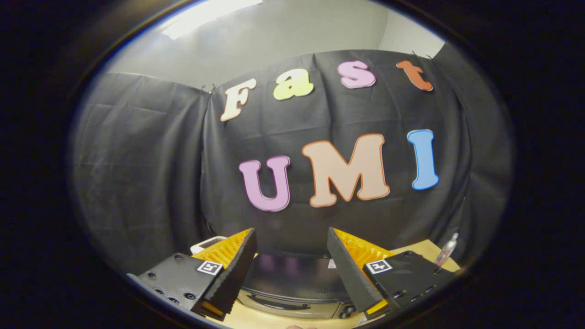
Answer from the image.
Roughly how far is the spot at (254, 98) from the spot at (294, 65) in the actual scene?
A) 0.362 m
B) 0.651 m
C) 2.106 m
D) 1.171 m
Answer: A
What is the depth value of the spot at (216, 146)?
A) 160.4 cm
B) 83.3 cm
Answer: B
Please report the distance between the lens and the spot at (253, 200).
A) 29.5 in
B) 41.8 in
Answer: A
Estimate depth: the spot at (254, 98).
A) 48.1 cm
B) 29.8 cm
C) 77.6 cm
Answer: C
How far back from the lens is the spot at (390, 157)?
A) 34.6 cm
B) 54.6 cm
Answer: B
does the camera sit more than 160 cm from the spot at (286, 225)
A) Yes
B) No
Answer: B
